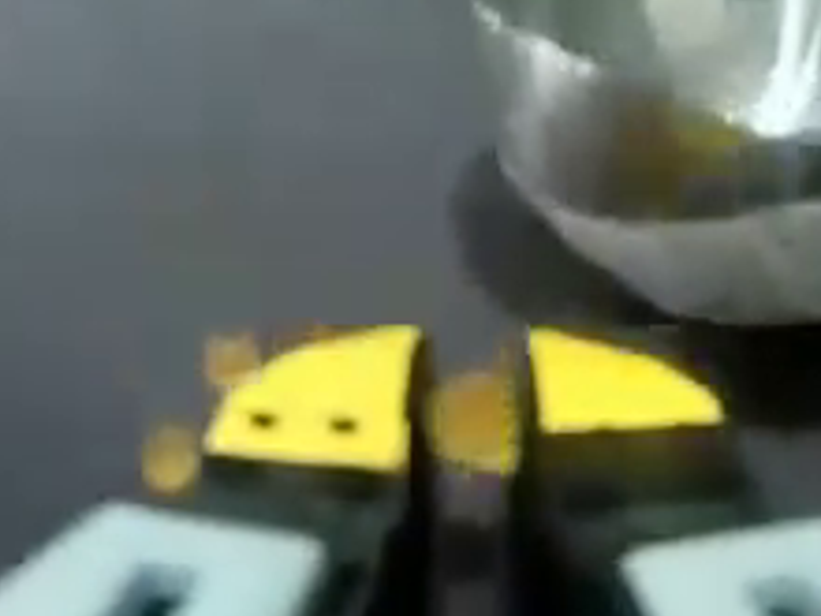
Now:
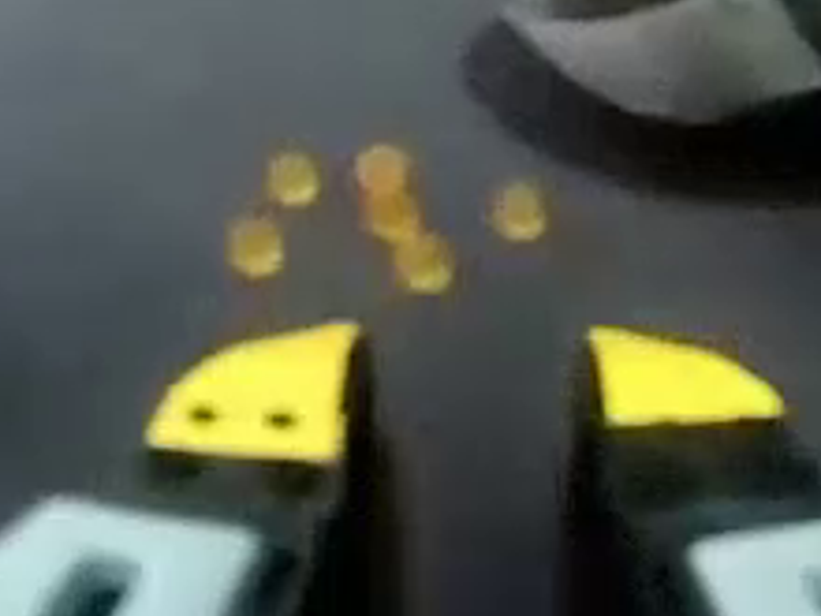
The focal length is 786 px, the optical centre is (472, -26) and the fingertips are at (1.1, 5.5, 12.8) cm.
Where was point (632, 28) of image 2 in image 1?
[645, 230]
